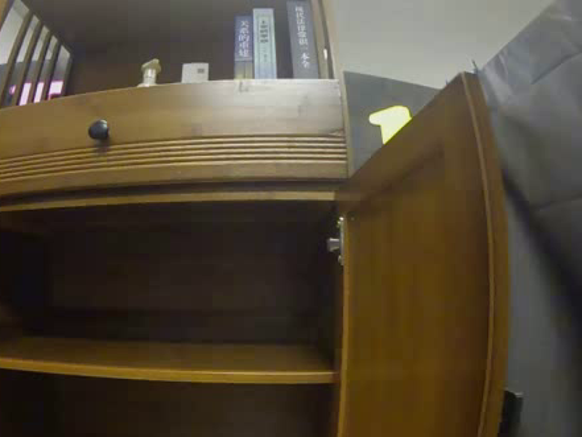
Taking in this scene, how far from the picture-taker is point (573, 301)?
32.20 inches

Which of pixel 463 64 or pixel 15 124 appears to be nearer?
pixel 15 124

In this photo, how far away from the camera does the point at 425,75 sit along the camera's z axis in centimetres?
160.1

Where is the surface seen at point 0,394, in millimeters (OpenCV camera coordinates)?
(-484, 315, 533)

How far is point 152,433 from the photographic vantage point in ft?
2.35

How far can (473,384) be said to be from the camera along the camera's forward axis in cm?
17.3

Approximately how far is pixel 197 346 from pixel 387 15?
171.7 cm

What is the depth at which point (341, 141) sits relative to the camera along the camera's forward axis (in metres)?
0.48

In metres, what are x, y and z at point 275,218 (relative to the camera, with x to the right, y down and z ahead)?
(-0.021, 0.000, 0.573)

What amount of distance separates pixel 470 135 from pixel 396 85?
1.53 metres

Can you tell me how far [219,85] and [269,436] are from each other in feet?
2.32

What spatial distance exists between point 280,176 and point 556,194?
806 millimetres

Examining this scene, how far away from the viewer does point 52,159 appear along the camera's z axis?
46.2 centimetres

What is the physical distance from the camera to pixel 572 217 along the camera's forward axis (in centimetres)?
85.0

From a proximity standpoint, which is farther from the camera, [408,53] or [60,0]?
[408,53]

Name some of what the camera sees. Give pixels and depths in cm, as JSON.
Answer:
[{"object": "brown wooden double-door shoe cabinet", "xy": [141, 167], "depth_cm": 46.2}]

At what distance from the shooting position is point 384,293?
323mm

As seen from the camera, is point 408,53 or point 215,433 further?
point 408,53
